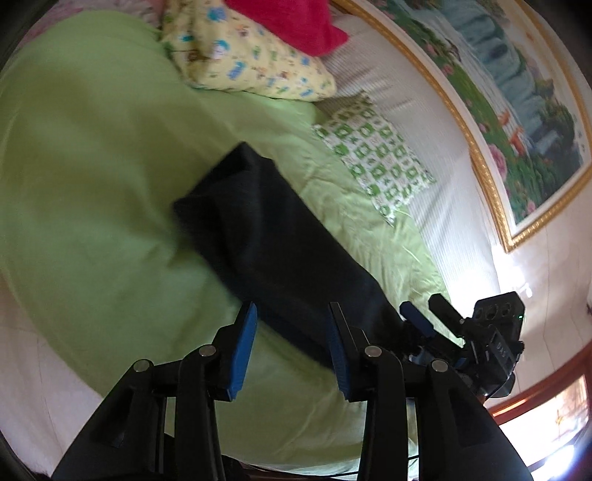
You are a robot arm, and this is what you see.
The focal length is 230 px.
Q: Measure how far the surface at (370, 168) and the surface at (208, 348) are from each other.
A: 24.2 inches
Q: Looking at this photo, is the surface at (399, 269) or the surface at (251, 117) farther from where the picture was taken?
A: the surface at (399, 269)
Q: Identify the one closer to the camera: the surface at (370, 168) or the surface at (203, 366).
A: the surface at (203, 366)
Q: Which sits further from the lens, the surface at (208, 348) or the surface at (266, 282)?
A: the surface at (266, 282)
